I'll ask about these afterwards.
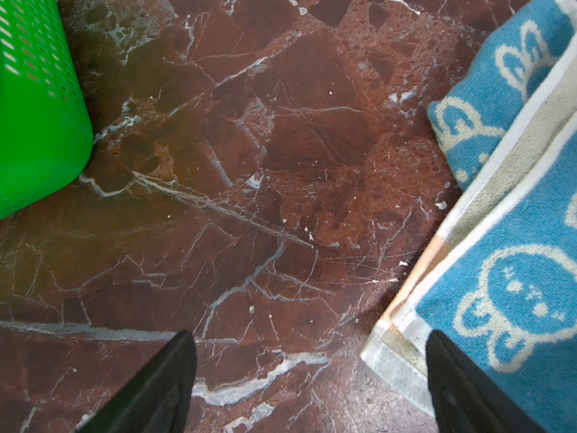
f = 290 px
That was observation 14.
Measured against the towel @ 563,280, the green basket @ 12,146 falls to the left in the image.
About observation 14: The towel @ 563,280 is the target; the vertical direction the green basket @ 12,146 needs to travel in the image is down.
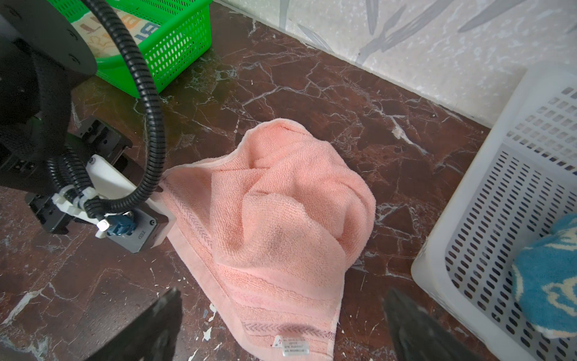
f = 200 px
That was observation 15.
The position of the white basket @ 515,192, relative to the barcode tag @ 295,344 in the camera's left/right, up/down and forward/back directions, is 13 inches to the right, 6 inches up and 3 inches forward.
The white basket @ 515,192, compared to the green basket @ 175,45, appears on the right side in the image.
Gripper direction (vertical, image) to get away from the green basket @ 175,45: down.
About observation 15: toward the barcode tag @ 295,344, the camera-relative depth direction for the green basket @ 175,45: closer
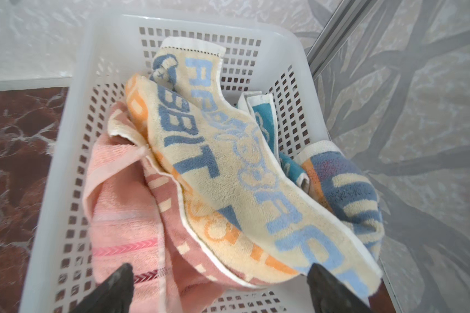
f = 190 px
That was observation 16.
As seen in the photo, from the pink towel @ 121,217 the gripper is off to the right.
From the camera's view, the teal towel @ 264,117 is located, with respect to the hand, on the right.
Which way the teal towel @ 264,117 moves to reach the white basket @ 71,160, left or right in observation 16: left.
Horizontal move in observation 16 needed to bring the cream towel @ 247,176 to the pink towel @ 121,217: left.
